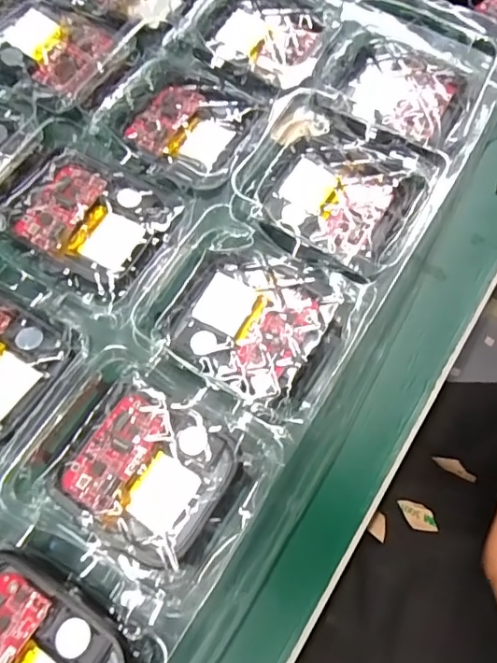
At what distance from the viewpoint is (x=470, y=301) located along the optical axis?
164 millimetres

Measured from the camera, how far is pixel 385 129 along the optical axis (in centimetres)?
16.9

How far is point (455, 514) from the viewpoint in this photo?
241 millimetres

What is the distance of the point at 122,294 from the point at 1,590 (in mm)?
77

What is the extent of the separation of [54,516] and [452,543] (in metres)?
0.172

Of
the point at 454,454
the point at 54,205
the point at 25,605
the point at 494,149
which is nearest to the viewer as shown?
the point at 25,605

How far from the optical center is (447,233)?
0.567 ft

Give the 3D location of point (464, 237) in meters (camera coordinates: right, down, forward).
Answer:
(0.071, -0.031, 0.173)

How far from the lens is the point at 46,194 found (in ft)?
0.537

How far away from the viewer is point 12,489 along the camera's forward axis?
13.1cm

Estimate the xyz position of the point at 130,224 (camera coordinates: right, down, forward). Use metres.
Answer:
(-0.036, -0.033, 0.163)

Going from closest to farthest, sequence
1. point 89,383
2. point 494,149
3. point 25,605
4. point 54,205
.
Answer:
point 25,605
point 89,383
point 54,205
point 494,149

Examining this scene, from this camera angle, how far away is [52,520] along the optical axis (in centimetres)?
12.6

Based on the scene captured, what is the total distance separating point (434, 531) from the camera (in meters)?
0.226

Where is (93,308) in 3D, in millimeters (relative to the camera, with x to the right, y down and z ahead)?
(-42, -6, 146)

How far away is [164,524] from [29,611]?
0.034m

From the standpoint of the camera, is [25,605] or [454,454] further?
[454,454]

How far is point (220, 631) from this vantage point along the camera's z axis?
12.8cm

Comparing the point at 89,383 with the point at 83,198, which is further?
the point at 83,198

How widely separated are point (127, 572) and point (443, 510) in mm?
171

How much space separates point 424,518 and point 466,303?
0.375ft

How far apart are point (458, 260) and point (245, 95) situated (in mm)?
88

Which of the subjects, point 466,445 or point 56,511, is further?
point 466,445
